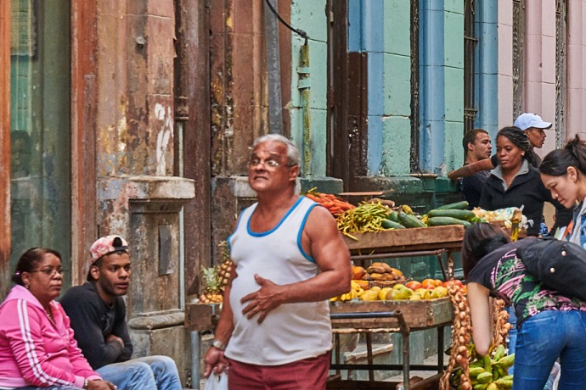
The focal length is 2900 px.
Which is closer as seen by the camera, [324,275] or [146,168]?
[324,275]

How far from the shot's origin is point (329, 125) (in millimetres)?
24915

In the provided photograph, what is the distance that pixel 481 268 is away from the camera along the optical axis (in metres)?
12.8

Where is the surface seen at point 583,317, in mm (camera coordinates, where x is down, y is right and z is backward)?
(545, 1292, -12849)

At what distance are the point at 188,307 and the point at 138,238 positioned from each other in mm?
3113

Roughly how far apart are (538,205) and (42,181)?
452 cm

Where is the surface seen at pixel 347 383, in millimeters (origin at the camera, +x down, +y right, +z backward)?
(1030, 298, -15775)

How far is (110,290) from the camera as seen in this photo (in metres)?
15.4

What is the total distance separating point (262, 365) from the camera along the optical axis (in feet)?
40.0

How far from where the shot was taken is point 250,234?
40.1 feet

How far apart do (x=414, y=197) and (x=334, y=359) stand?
4005 millimetres

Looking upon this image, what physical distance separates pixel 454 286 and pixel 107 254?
1874mm

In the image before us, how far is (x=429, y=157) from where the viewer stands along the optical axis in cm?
2723

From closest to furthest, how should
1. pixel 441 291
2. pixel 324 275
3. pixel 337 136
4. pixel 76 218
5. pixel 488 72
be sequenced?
pixel 324 275, pixel 441 291, pixel 76 218, pixel 337 136, pixel 488 72

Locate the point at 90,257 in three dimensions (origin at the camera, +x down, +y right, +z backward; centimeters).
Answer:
(37, -119, -1700)

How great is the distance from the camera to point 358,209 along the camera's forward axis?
51.6ft

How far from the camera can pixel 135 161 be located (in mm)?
17684

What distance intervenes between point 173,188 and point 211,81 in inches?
127

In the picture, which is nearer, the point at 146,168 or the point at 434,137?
the point at 146,168

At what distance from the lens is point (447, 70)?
27.7 m

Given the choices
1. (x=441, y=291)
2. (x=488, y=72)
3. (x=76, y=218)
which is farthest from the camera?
(x=488, y=72)

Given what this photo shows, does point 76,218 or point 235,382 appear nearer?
point 235,382

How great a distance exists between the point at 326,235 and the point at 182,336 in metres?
6.36
